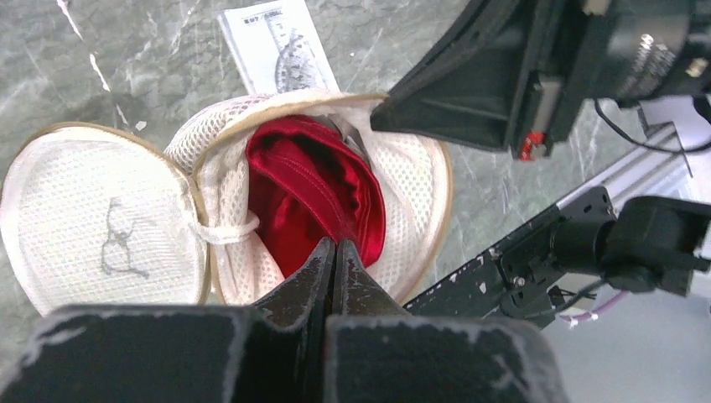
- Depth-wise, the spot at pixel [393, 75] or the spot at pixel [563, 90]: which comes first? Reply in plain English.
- The spot at pixel [563, 90] sits closer.
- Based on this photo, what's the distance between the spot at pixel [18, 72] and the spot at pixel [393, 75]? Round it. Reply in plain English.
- About 0.31 m apart.
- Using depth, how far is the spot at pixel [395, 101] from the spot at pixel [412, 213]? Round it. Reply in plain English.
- They're about 0.07 m apart.
